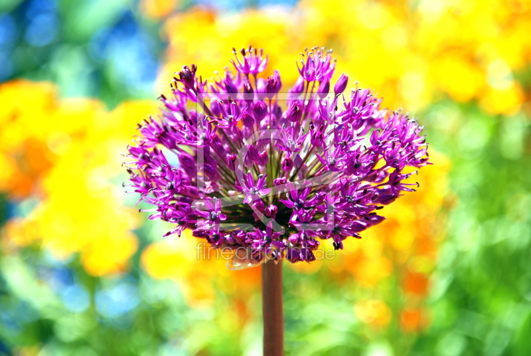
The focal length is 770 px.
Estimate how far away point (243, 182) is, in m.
0.222
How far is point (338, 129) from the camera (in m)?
0.228
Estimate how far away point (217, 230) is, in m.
0.220
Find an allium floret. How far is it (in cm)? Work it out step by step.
Position in the image: (272, 158)
Edge pixels: (126, 163), (426, 155)
Apparent span = sqrt((426 - 126)^2 + (163 - 155)^2) = 300 px
Physical span ≈ 9.0 cm
Distance = focal length * physical span / apparent span = 770 * 9.0 / 300 = 23.1 cm
